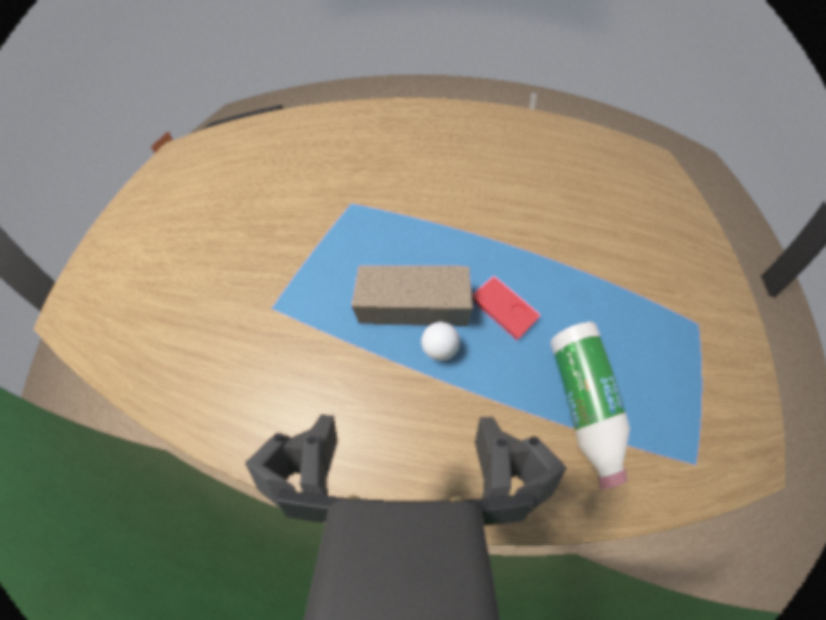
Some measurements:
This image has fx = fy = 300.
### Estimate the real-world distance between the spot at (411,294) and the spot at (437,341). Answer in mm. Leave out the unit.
61

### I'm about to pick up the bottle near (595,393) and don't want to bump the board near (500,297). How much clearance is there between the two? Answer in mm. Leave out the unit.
33

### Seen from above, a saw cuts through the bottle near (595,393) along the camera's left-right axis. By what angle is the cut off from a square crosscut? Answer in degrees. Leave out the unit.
3

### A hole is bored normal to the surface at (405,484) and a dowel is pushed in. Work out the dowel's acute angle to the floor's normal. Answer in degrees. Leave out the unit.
0

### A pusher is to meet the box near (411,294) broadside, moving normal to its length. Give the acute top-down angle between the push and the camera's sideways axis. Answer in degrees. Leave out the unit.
83

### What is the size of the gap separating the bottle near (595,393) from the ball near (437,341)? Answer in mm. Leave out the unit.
101

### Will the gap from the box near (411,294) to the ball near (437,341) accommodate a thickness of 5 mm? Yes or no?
Yes

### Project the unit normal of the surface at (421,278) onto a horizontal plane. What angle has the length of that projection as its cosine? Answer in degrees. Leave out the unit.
90

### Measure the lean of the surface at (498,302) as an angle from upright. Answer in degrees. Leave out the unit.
89

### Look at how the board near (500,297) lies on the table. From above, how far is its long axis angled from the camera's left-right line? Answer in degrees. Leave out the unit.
49

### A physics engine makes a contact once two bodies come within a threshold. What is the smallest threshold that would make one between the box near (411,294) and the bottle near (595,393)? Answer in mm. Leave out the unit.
93

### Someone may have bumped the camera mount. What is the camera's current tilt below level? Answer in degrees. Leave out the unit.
59

